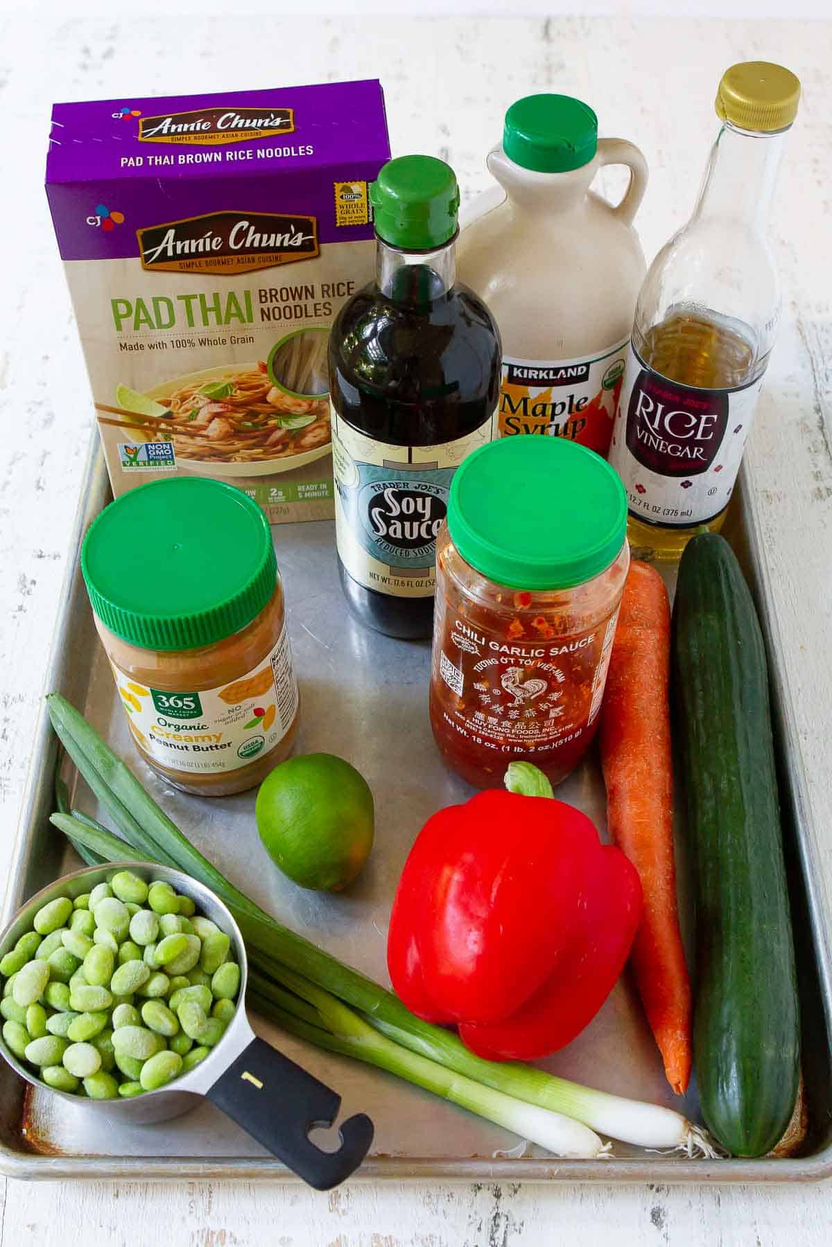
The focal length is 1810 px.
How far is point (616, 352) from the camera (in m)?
0.774
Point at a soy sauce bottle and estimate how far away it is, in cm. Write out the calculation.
Position in the image: (408, 399)
Edges: (390, 635), (427, 156)
Span in the image = √((427 − 390)² + (635 − 156)²) = 480 px
Real span ≈ 18.4 cm
Depth = focal length × real span / span in the image = 1810 × 18.4 / 480 = 69.4 cm
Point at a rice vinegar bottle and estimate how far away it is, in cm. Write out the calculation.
Position in the image: (704, 327)
Edges: (655, 555), (763, 62)
Span in the image = √((763 − 655)² + (555 − 62)²) = 505 px
Real span ≈ 21.4 cm
Depth = focal length × real span / span in the image = 1810 × 21.4 / 505 = 76.7 cm
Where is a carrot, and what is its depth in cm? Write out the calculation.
Position in the image: (649, 808)
Edges: (634, 561), (679, 1092)
Span in the image = √((679 − 634)² + (1092 − 561)²) = 533 px
Real span ≈ 21.4 cm
Depth = focal length × real span / span in the image = 1810 × 21.4 / 533 = 72.7 cm
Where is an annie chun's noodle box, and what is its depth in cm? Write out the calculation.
Position in the image: (218, 276)
Edges: (218, 96), (218, 478)
Span in the image = 478 − 96 = 382 px
Real span ≈ 15.6 cm
Depth = focal length × real span / span in the image = 1810 × 15.6 / 382 = 73.9 cm
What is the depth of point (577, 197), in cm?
74.0
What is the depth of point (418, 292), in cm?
68.1
